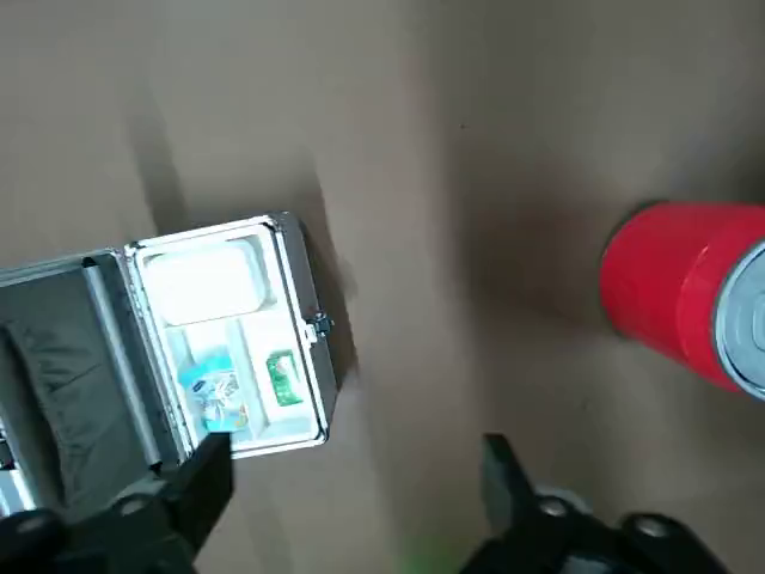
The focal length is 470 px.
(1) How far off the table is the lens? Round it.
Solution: about 58 cm
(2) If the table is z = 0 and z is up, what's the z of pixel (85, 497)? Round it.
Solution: about 22 cm
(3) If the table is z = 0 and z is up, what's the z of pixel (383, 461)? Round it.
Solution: about 0 cm
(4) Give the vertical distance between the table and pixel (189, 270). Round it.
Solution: about 11 cm
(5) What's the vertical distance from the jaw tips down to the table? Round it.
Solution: about 44 cm
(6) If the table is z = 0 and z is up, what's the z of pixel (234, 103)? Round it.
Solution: about 0 cm
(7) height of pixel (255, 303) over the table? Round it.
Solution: about 11 cm
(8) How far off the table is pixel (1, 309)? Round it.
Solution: about 23 cm
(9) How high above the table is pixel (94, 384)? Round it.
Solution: about 17 cm
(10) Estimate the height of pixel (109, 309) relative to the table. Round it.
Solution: about 13 cm
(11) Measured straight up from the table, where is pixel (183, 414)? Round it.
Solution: about 11 cm
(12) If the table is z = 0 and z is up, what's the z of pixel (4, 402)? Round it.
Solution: about 27 cm
